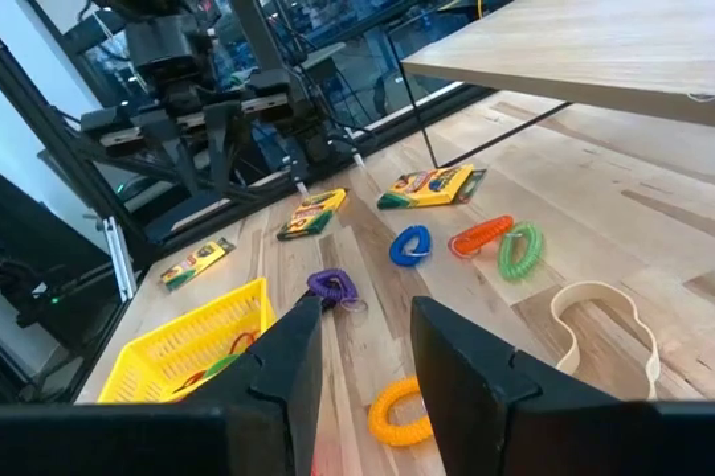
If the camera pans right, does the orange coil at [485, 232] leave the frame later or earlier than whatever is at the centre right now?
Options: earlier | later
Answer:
later
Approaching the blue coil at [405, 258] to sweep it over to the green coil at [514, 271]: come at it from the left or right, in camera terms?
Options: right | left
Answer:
left
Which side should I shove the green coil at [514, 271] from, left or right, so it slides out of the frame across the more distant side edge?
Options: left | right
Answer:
right
